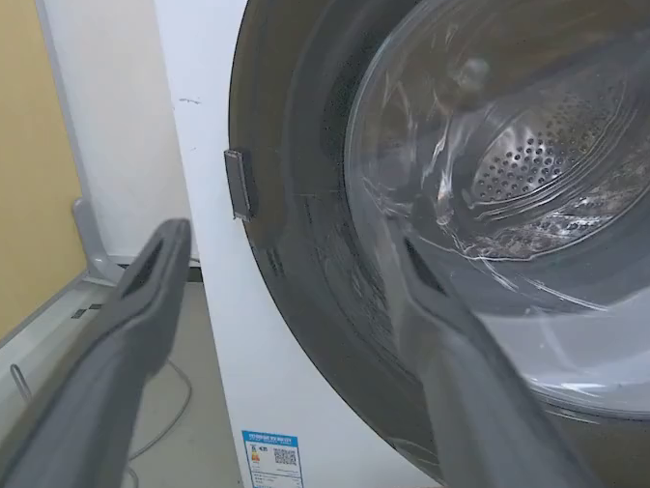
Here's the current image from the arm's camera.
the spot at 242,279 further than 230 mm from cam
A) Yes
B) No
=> A
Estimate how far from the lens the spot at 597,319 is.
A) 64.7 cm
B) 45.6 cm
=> B
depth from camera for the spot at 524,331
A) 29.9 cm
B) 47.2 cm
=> B
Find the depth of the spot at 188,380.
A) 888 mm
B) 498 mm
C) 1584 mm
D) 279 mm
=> A
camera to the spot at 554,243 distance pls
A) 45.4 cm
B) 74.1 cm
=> A
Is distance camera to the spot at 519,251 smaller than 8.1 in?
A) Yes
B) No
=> B
